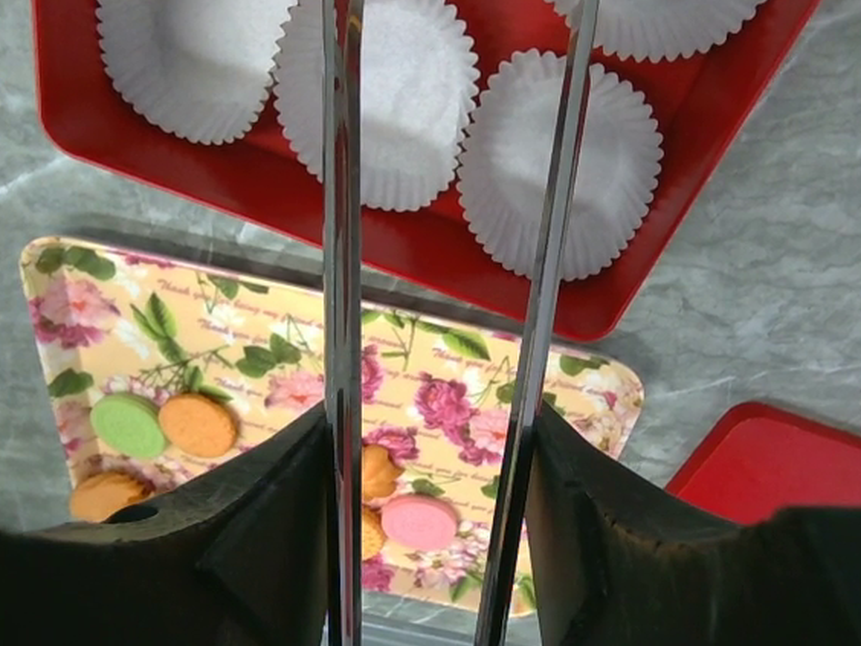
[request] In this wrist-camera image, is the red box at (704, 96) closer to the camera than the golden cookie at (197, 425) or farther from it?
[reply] Closer.
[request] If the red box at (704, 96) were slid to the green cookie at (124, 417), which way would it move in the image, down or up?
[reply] Down.
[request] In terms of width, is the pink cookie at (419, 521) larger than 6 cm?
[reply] Nope.
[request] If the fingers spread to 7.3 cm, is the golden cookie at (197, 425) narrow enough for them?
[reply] Yep.
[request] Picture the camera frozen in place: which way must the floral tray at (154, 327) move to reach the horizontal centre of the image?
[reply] Right.
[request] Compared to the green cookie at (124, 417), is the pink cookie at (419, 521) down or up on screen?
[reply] Down.
